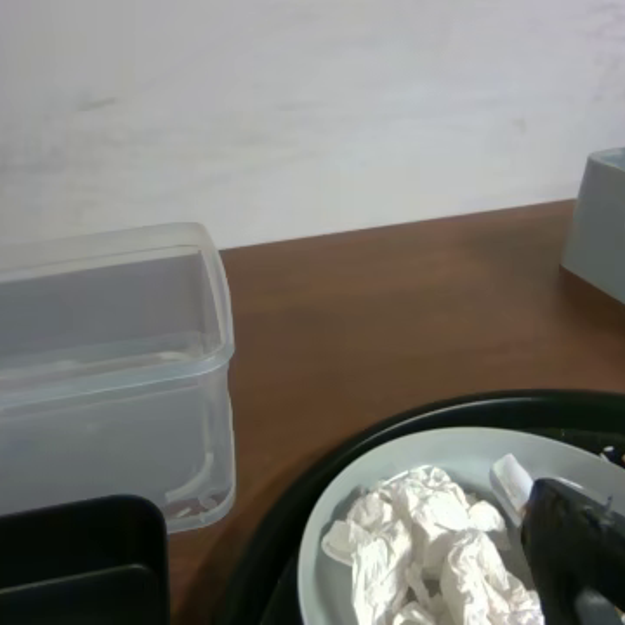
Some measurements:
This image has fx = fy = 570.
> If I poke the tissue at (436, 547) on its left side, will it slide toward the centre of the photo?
No
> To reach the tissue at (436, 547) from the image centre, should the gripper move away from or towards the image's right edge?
Towards
